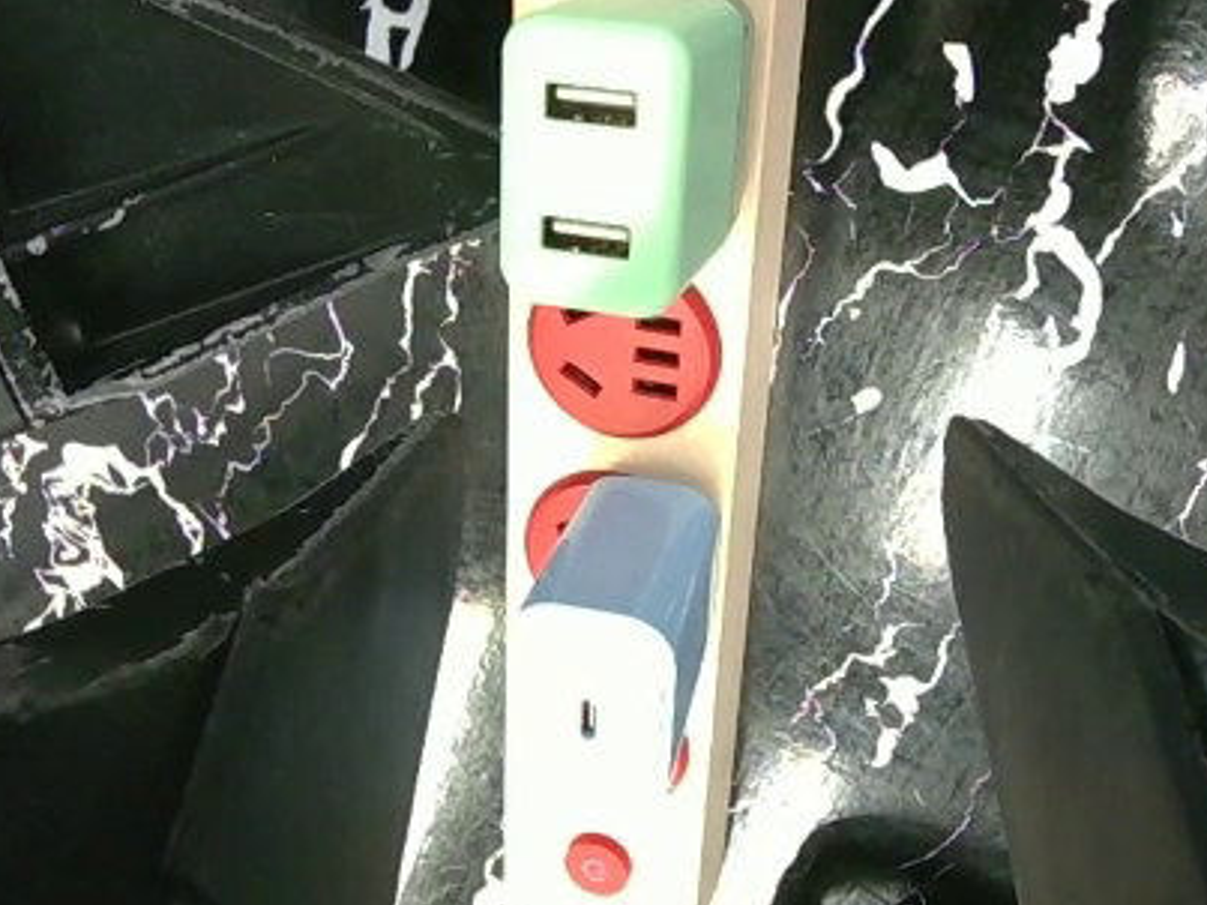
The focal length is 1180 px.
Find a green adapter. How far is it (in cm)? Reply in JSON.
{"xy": [624, 79], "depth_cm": 14.9}
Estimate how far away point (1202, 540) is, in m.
0.23
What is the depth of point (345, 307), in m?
0.26
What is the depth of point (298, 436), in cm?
27.8
